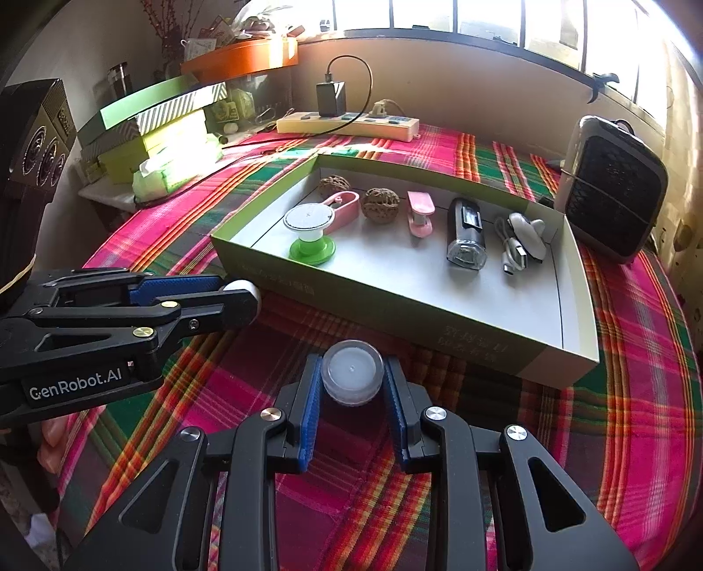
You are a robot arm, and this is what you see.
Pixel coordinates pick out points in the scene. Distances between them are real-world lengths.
The spot at (310, 380) lies at a distance from the spot at (315, 177) of about twenty-one centimetres.
The additional distance from the camera to the spot at (569, 263), beyond the spot at (375, 511), is six centimetres.
Relative to the camera, the spot at (516, 301) sits at a depth of sixteen centimetres.
Of the two, the spot at (138, 345) and the spot at (577, 334), the one nearest the camera is the spot at (138, 345).
The distance from the camera to the spot at (310, 380) is ten centimetres.
The photo places the spot at (315, 177) at a depth of twenty-five centimetres.
Taking depth into account, the spot at (516, 301) and the spot at (375, 511) are fifteen centimetres apart.
